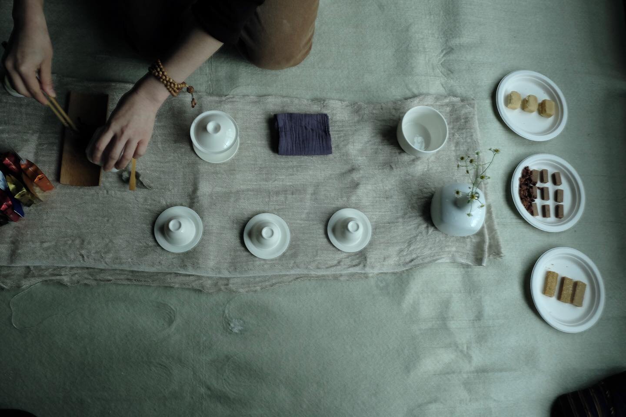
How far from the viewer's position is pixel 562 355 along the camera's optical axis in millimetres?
982

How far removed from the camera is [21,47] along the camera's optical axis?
709 millimetres

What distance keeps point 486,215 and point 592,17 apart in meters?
0.87

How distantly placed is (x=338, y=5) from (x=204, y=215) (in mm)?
745

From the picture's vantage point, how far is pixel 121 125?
72 cm

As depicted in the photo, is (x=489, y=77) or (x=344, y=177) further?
(x=489, y=77)

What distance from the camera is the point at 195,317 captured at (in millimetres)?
888

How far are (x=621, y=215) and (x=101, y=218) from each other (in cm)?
141

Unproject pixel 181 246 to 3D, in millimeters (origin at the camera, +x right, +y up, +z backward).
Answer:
(-295, -84, -850)

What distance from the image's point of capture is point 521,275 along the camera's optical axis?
1013mm

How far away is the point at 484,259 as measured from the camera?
0.96m

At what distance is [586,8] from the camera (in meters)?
1.28

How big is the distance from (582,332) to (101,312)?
1204mm

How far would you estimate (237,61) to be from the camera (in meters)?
1.03

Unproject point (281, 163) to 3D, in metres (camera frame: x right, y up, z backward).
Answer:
(-0.08, 0.11, -0.94)

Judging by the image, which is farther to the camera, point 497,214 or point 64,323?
point 497,214

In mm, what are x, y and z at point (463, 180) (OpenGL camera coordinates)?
(394, 72, -996)

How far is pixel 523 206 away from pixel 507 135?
218 millimetres

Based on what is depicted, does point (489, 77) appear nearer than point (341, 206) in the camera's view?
No

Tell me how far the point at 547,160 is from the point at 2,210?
1.34 metres

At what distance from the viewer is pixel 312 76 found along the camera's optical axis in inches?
41.2
